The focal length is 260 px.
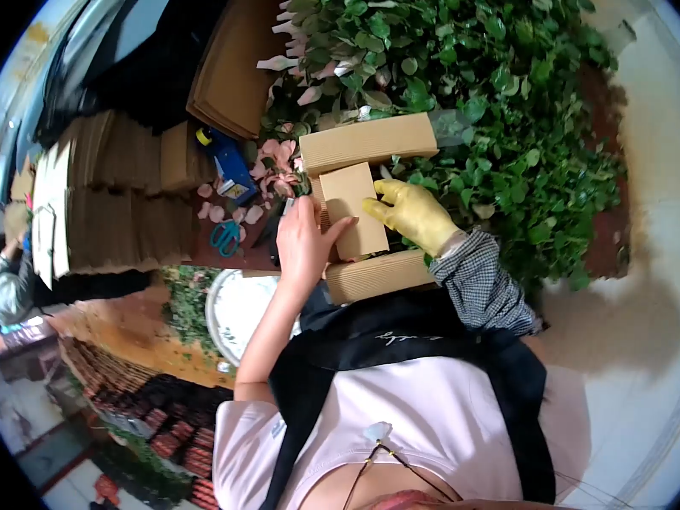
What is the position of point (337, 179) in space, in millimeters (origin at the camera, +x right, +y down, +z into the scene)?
(-4, -118, 396)

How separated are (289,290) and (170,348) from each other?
1839mm

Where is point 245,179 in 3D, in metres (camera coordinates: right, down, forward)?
(-0.219, -0.171, 0.557)

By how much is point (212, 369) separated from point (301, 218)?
1.695 meters

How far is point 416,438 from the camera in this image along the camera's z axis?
176 mm

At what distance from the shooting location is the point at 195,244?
0.605m

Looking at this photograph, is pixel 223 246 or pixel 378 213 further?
pixel 223 246

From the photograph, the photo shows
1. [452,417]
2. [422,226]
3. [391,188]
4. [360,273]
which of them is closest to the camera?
[452,417]

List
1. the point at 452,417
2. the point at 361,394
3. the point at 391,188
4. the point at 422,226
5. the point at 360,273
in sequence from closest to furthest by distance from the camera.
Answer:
the point at 452,417
the point at 361,394
the point at 422,226
the point at 391,188
the point at 360,273

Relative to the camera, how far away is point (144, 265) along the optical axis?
0.438 metres

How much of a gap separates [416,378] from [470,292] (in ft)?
0.535

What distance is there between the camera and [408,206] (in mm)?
331

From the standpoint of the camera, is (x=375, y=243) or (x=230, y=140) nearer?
(x=375, y=243)

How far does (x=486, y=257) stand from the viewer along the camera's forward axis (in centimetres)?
30.1

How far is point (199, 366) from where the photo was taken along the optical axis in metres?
1.561

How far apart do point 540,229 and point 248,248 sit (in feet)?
2.139

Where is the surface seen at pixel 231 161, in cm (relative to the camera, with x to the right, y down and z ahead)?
(-26.0, -22.1, 55.6)

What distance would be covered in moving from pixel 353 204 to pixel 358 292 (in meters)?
0.137

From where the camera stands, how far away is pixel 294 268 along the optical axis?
1.204 ft

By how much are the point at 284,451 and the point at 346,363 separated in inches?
4.75

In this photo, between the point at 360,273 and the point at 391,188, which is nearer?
the point at 391,188

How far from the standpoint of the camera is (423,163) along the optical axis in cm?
39.7

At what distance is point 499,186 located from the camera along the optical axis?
40.5cm
